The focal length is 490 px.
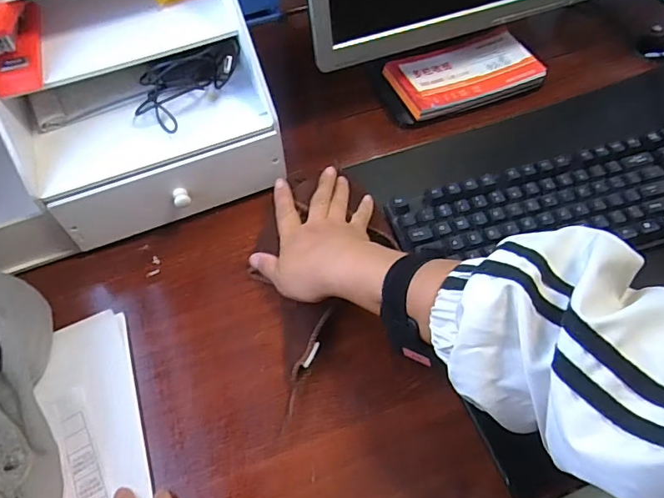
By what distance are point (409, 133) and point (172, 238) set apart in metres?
0.31

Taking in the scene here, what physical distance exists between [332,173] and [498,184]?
17.1cm

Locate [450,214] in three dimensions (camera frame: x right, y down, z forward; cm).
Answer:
(11.6, -3.3, 48.0)

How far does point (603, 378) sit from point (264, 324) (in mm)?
291

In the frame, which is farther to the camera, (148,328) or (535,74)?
(535,74)

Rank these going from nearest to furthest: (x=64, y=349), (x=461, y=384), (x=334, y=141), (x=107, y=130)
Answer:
(x=461, y=384), (x=64, y=349), (x=107, y=130), (x=334, y=141)

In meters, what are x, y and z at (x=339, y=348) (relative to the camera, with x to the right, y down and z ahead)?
(0.007, 0.087, 0.429)

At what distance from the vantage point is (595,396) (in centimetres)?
23.0

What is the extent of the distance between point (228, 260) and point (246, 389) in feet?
0.45

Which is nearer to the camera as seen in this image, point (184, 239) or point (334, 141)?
point (184, 239)

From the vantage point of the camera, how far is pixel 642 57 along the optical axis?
0.65 metres

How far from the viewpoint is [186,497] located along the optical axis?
1.221 feet

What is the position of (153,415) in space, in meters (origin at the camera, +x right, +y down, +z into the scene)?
(-0.149, 0.139, 0.407)

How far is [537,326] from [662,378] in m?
0.06

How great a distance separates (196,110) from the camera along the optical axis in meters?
0.49

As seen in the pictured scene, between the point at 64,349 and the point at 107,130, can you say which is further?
the point at 107,130

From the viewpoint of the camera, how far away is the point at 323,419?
0.40 m

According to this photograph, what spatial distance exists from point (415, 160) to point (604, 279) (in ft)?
2.65

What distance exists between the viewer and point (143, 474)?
1.246ft

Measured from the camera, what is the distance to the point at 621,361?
0.761 ft

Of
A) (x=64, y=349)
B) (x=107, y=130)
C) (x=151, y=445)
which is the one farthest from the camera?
(x=107, y=130)

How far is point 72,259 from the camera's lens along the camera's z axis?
1.606ft

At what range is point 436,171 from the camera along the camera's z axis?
1035 millimetres
